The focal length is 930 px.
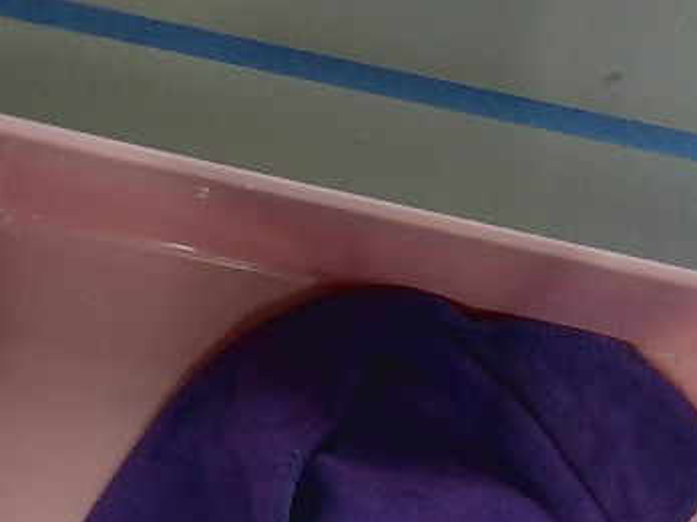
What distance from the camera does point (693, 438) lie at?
0.325 meters

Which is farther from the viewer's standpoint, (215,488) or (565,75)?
(565,75)

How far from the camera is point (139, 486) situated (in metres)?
0.306

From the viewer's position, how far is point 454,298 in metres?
0.313

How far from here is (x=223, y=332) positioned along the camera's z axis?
32.3cm

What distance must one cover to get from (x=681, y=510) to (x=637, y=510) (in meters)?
0.018

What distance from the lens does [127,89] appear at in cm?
33.0

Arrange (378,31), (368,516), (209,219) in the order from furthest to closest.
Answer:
(378,31)
(368,516)
(209,219)

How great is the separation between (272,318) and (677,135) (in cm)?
17.2

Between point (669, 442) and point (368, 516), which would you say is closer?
point (368, 516)

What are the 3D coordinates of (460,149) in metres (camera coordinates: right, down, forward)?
(0.042, -0.041, 0.346)

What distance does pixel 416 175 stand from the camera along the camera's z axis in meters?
0.342

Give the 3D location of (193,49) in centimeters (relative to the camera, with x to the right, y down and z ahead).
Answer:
(-5.4, -7.4, 33.5)

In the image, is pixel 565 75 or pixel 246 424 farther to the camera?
pixel 565 75

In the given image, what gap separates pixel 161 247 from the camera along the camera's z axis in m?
0.320

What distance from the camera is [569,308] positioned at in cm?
29.4

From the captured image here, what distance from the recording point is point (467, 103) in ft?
1.140

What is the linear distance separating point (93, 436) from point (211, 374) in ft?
0.149

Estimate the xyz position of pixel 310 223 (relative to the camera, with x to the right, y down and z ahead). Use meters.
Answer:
(-0.010, -0.010, 0.252)

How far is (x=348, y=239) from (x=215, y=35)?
0.377 ft

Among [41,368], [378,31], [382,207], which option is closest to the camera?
[382,207]

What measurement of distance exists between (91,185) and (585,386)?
178 millimetres

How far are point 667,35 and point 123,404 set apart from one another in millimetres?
247
